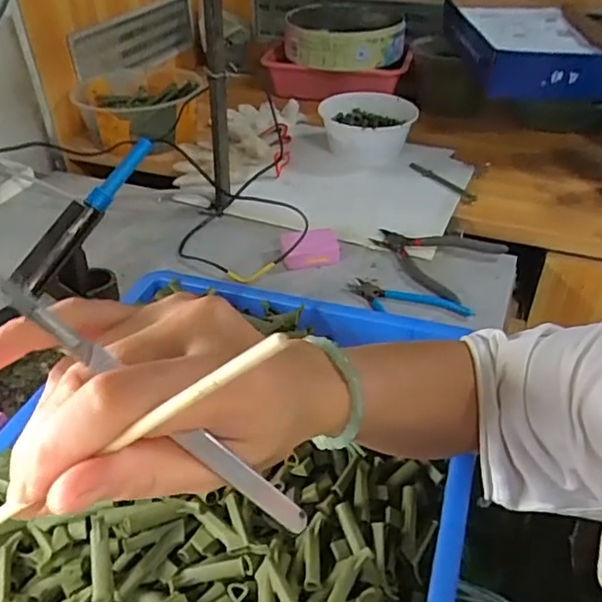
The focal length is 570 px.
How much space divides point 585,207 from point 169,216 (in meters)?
0.645

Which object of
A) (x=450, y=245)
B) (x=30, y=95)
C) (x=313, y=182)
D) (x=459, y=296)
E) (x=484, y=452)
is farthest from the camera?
(x=30, y=95)

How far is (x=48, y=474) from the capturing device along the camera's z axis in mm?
171

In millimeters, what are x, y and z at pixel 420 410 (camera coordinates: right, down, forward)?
(71, 65, 340)

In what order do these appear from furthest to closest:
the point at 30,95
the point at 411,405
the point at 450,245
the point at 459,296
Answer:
the point at 30,95 > the point at 450,245 > the point at 459,296 > the point at 411,405

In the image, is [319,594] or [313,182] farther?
[313,182]

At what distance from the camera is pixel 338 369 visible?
28.4cm

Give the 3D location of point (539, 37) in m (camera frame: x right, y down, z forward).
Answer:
(0.424, -0.470, 1.022)

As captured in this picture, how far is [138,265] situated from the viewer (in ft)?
2.679

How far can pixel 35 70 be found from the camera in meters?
1.075

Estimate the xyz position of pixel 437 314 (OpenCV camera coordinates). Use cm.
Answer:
(16.7, 1.7, 70.4)

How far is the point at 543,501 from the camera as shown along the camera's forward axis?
1.326ft

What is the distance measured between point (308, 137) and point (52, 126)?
0.505m

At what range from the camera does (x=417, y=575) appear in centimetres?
37.9

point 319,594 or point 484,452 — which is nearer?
point 319,594

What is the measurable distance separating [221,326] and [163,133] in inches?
38.81

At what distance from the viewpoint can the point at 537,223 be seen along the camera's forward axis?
2.774 feet

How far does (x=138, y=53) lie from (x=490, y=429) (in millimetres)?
1328

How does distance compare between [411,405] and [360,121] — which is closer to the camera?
[411,405]

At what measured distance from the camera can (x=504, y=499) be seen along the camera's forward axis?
1.352 feet

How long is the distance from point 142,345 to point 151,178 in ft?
2.962

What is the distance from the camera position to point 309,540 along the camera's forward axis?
0.377m

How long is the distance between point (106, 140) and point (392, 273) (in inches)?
24.86
